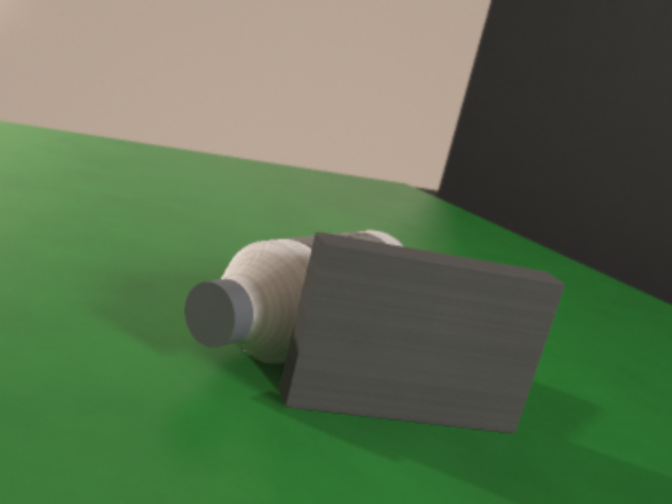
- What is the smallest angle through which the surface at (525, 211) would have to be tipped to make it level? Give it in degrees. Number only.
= 90
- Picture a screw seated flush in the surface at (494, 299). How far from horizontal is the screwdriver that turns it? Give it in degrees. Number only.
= 0
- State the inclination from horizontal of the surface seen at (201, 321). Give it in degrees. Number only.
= 90
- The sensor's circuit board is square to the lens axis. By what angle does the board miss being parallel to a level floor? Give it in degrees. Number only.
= 77
